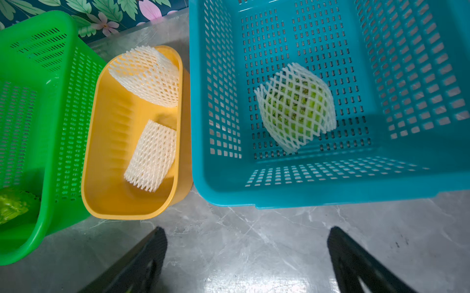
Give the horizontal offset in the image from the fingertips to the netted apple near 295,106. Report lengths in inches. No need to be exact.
2in right

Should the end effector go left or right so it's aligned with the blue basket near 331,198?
Right

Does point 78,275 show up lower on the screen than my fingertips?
Yes

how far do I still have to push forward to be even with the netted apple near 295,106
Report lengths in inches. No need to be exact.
Roughly 5in

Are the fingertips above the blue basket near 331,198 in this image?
No

